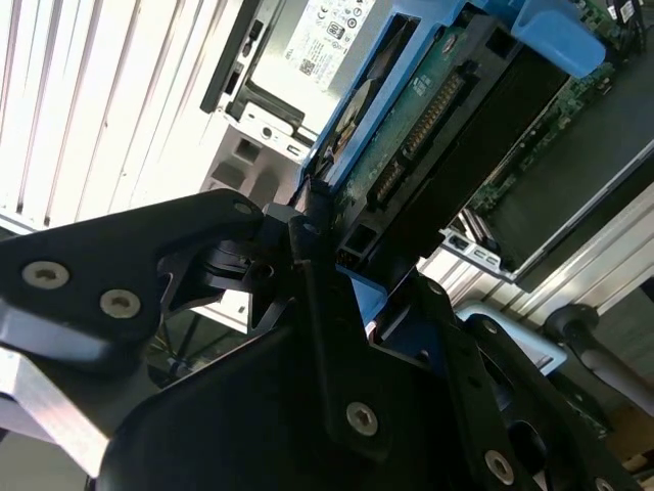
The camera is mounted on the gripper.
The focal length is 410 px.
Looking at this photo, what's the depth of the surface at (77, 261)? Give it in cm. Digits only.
7.4
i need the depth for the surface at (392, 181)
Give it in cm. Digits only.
11.9
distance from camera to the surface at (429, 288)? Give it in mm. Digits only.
130
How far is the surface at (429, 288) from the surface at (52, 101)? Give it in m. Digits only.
0.565
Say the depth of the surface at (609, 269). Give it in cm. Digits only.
60.3
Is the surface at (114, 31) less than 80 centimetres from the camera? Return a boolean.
True
